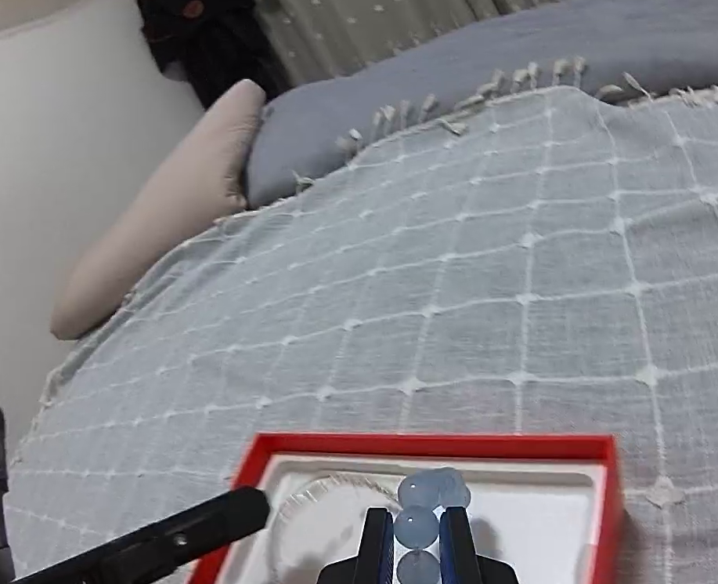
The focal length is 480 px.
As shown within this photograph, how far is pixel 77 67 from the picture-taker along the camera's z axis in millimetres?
1692

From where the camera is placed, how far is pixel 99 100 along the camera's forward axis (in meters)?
1.776

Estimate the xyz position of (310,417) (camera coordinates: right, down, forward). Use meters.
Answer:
(-0.034, 0.085, 0.325)

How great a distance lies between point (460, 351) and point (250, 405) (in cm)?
18.3

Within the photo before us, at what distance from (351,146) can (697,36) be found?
526mm

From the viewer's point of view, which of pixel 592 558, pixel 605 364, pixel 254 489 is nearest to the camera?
pixel 592 558

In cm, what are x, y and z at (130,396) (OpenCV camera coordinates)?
(-28.9, 11.5, 54.9)

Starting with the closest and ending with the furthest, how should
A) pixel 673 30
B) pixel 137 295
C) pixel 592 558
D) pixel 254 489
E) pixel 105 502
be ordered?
pixel 592 558
pixel 254 489
pixel 105 502
pixel 673 30
pixel 137 295

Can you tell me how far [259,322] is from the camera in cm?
48.5

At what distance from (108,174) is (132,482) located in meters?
1.734

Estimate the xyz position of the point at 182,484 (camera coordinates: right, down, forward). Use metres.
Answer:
(-0.147, 0.146, 0.350)

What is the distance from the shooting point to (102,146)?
1.764 meters

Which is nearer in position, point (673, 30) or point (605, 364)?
point (605, 364)

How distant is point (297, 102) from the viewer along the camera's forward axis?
3.224 feet

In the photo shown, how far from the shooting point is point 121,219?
98.5 cm

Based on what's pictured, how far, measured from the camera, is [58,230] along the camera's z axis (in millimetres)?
1554

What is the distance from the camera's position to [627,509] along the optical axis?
0.546 feet

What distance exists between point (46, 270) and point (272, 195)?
1.180 metres

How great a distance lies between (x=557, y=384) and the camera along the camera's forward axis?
23.8 centimetres

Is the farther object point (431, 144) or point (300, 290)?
point (431, 144)

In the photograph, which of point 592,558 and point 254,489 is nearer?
point 592,558

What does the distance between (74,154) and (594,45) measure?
6.006ft

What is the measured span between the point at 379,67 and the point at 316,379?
81.8 centimetres
